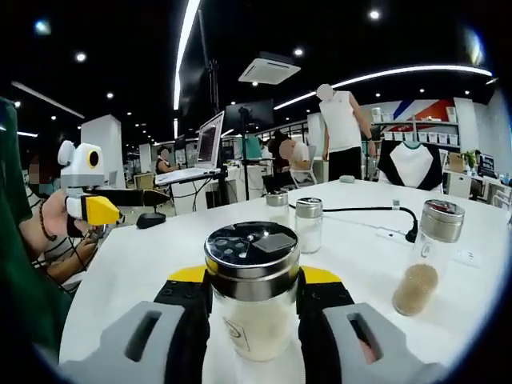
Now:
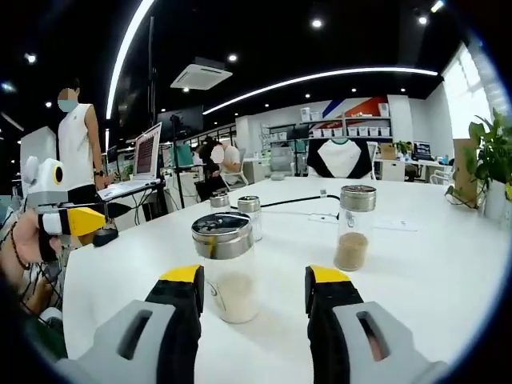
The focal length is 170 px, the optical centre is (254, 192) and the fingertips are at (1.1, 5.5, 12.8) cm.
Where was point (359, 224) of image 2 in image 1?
[434, 255]
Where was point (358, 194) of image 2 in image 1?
[444, 214]
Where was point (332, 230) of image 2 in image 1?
[399, 253]
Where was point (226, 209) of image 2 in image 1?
[283, 209]
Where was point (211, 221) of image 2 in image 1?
[237, 237]
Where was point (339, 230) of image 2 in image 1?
[410, 259]
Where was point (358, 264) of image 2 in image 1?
[418, 308]
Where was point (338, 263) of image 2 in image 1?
[397, 301]
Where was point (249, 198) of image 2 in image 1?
[310, 201]
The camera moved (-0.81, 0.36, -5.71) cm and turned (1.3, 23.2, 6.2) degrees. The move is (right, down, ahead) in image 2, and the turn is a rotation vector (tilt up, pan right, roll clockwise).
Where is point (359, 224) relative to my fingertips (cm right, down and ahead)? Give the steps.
Match in image 1: (434, 255)
Lens distortion: too large to triangulate
Depth by eye: about 18.6 cm
Right of the camera: about 13.6 cm
Down from the camera: about 4.2 cm
Offset = (right, down, depth) - fingertips = (13.6, 4.2, 18.6) - (1.1, 5.5, 12.8) = (12.5, -1.3, 5.8) cm
Between the fingers? no
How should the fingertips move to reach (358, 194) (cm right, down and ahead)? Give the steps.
Match in image 1: (444, 214)
Lens distortion: too large to triangulate
Depth by eye: about 18.3 cm
Right of the camera: about 13.1 cm
Down from the camera: about 0.2 cm
Offset = (right, down, depth) - fingertips = (13.1, 0.2, 18.3) - (1.1, 5.5, 12.8) = (12.0, -5.3, 5.5) cm
Between the fingers? no
